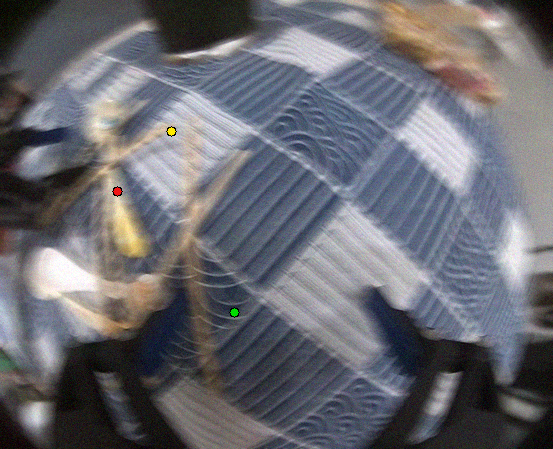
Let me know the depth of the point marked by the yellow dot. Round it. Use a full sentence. The distance between the camera and the point marked by the yellow dot comes out to 13 cm.
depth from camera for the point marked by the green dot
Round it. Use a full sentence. The point marked by the green dot sits 11 cm from the camera.
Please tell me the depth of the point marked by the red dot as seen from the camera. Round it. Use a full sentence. Seen from the camera, the point marked by the red dot lies at a depth of 12 cm.
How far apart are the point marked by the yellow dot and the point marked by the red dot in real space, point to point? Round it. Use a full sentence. The point marked by the yellow dot and the point marked by the red dot sit about 6 cm from each other.
